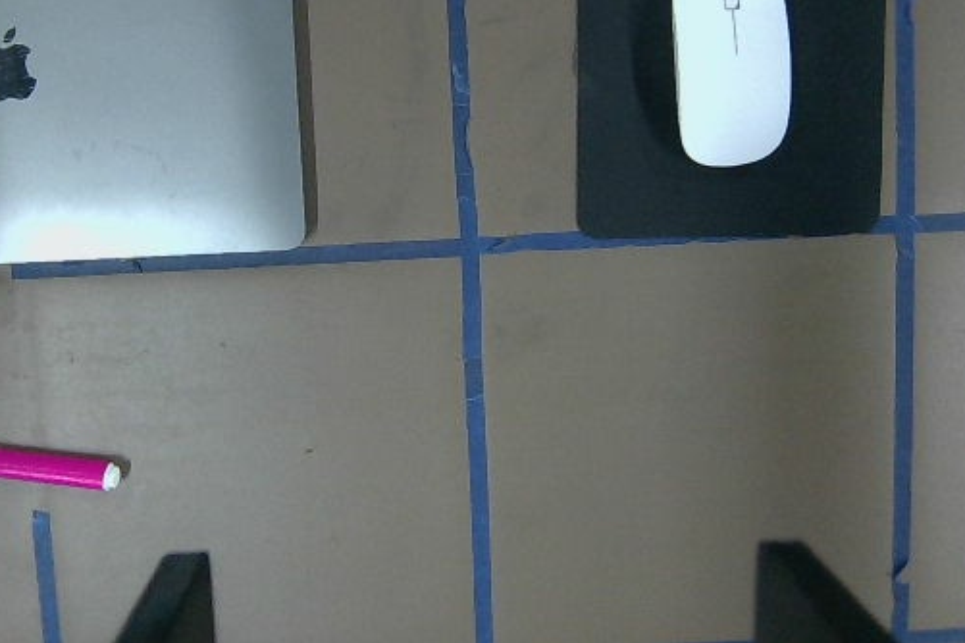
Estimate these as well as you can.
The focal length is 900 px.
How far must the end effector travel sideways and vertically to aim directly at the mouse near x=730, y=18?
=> right by 147 mm, up by 138 mm
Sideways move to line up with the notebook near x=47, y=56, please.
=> left by 205 mm
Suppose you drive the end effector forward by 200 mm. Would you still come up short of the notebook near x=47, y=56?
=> yes
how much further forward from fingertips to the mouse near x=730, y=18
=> 307 mm
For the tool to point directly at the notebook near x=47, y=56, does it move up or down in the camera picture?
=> up
